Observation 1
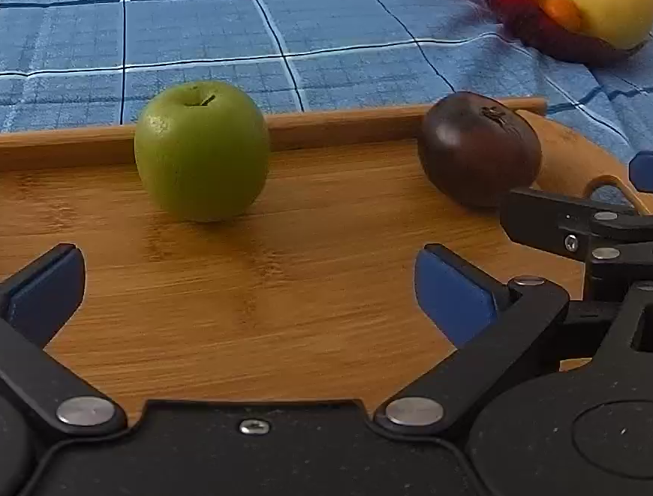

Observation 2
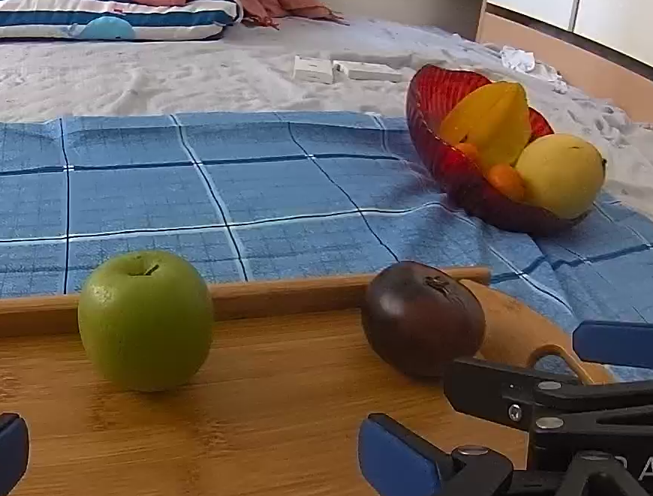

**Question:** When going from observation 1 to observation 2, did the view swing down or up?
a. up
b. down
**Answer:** a. up

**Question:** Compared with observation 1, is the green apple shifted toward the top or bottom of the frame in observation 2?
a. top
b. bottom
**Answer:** b. bottom

